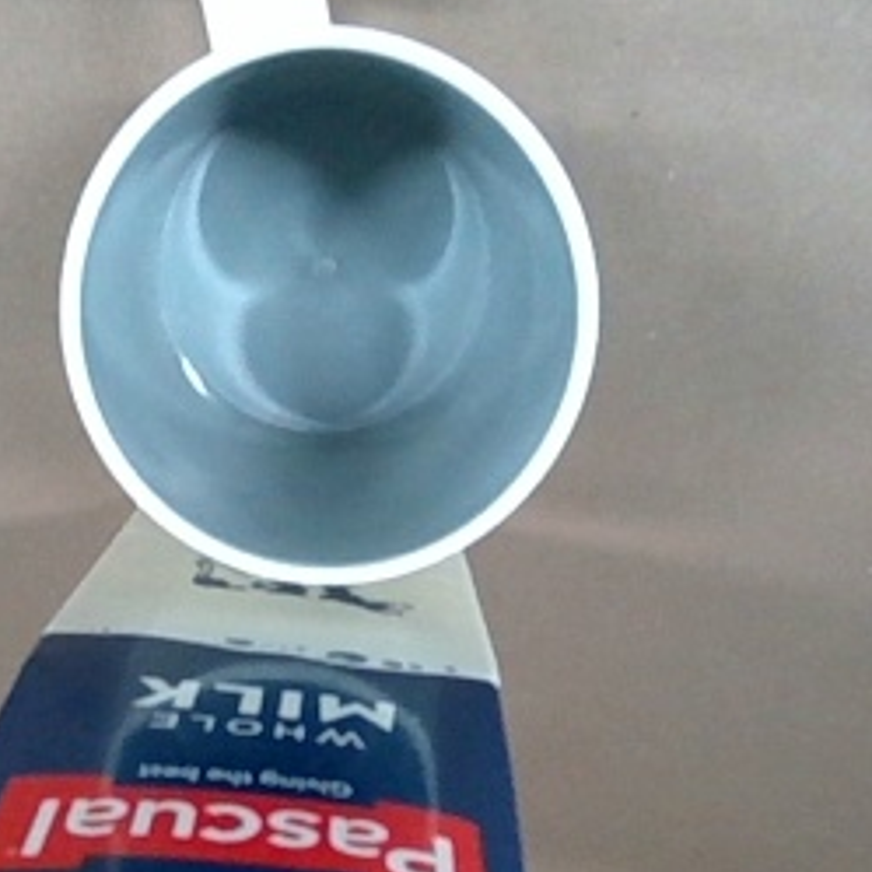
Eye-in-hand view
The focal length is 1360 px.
true width of the cup:
0.078 m
the cup range from camera:
0.295 m
